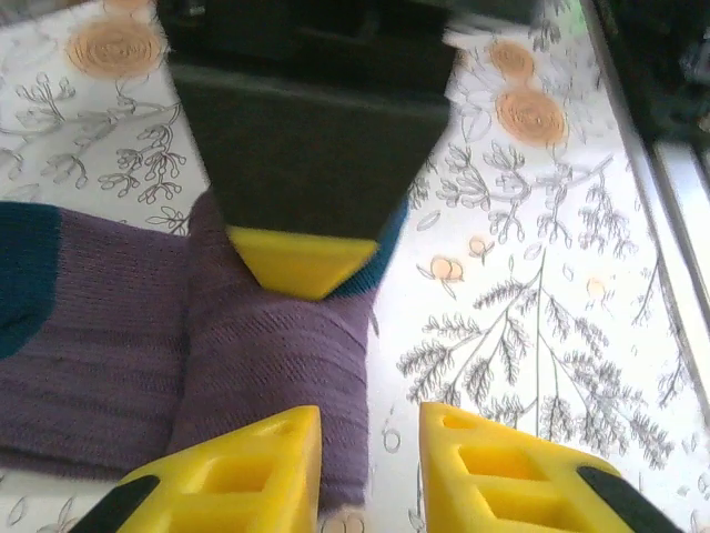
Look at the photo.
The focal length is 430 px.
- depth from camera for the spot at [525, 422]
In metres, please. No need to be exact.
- 0.15 m.
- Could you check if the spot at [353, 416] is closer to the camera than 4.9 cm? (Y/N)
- N.
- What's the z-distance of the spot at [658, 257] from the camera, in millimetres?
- 199 mm.
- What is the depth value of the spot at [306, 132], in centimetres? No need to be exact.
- 9 cm.
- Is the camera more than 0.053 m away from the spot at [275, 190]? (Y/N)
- Y.
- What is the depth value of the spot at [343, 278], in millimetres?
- 116 mm.
